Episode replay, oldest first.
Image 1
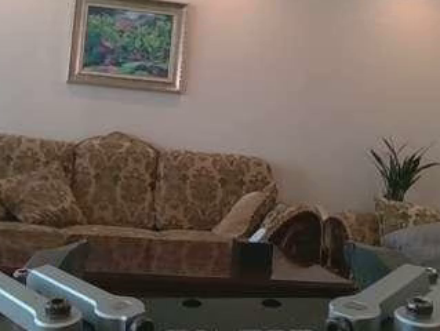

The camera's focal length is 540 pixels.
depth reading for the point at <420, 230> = 2.42 metres.
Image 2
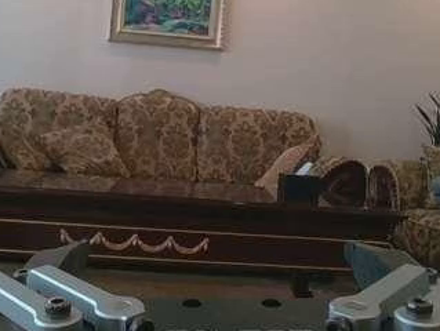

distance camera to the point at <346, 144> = 3.90 metres.
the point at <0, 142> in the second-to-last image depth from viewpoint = 3.28 metres.
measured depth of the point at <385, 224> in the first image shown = 2.68 metres.
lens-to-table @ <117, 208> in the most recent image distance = 1.64 metres.
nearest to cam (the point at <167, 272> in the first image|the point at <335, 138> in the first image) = The point at <167, 272> in the first image.
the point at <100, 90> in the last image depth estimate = 3.66 metres.
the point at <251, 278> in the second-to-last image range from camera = 1.76 metres.
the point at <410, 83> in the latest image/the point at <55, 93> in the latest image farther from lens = The point at <410, 83> in the latest image.
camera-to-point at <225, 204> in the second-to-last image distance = 3.48 metres.
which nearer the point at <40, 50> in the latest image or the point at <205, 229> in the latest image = The point at <205, 229> in the latest image.
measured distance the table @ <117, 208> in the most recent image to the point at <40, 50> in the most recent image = 2.35 metres.
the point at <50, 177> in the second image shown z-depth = 1.98 metres.
